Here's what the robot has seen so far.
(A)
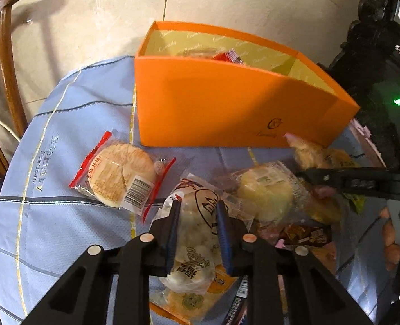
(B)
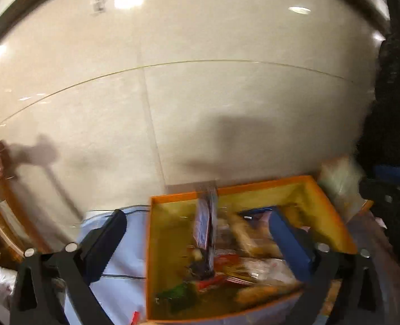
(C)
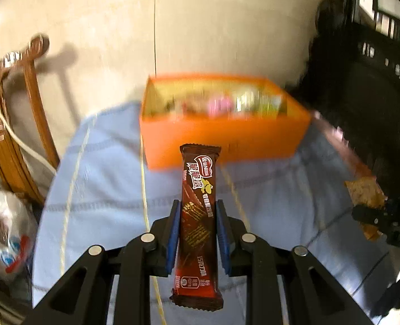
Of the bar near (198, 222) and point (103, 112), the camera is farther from point (103, 112).
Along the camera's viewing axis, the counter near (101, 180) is 29.4 cm out.
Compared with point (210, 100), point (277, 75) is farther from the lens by 15.9 cm.
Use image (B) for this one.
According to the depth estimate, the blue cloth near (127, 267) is 28.1 cm from the camera.
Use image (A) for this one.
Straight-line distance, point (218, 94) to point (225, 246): 13.0 cm.
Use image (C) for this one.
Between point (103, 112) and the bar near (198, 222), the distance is 49.5 cm.
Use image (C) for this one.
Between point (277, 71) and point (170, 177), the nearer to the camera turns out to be point (170, 177).
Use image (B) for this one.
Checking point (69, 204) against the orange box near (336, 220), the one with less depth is the orange box near (336, 220).
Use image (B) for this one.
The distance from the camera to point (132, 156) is 30.9 cm.
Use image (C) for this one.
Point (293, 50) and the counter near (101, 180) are 66.0 cm apart.
